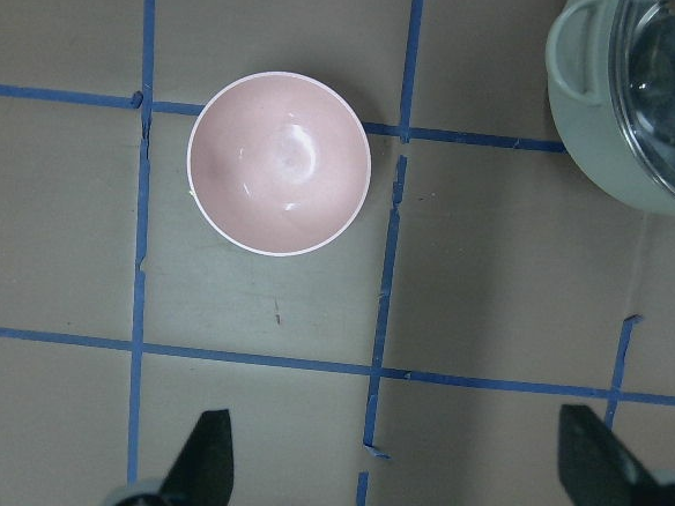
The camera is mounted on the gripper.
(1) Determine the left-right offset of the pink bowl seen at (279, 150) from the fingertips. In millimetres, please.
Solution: left 78
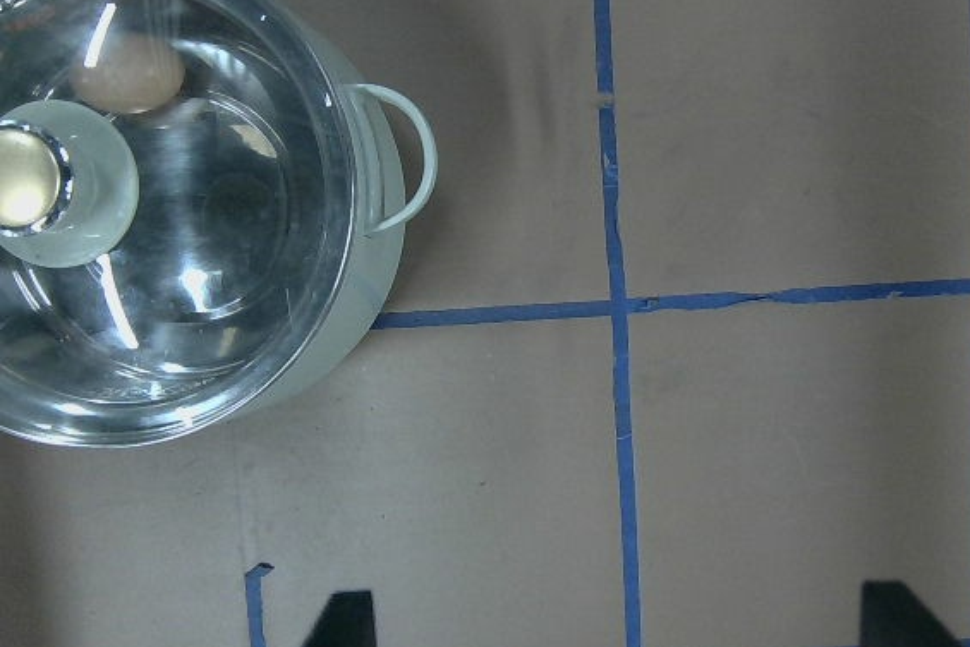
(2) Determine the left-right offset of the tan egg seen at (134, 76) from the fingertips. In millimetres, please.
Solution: left 236
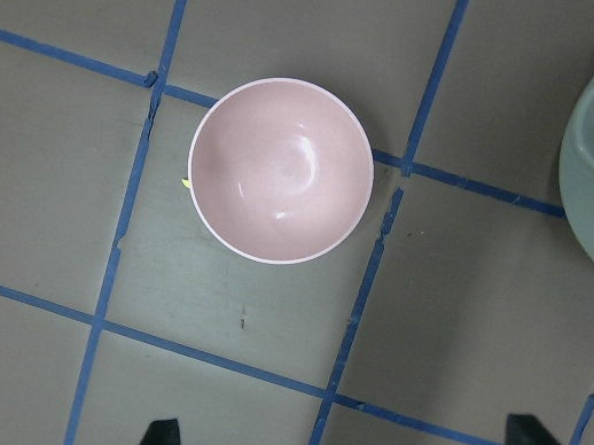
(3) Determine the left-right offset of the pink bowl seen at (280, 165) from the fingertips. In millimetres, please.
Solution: left 29
